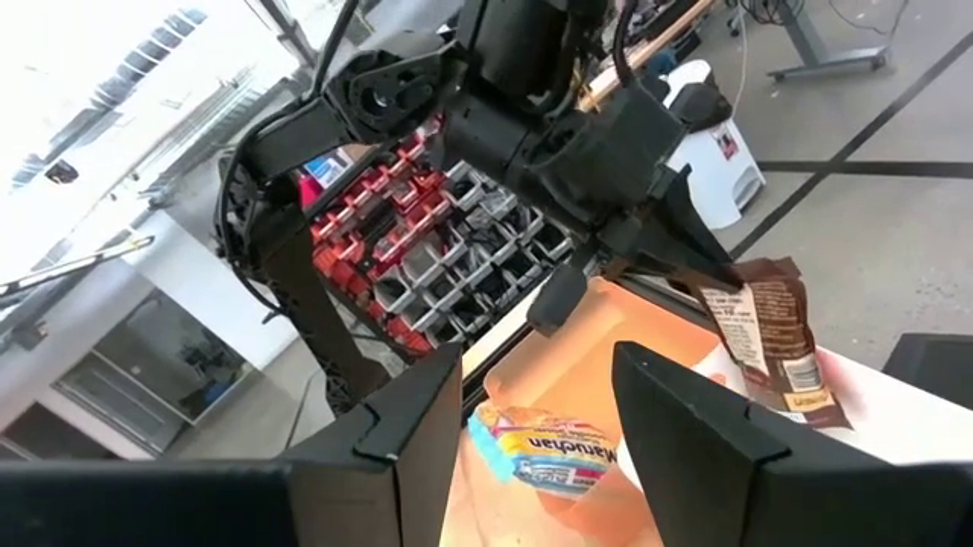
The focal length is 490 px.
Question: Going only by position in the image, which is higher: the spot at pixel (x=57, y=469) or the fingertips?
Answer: In the image, the fingertips appear higher than the spot at pixel (x=57, y=469).

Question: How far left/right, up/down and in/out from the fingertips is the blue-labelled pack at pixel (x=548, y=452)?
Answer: 3.3 cm to the right, 19.3 cm down and 19.7 cm forward, relative to the hand.

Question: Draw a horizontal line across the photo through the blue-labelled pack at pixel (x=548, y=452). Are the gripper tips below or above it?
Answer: In the photo, the gripper tips are above the blue-labelled pack at pixel (x=548, y=452).

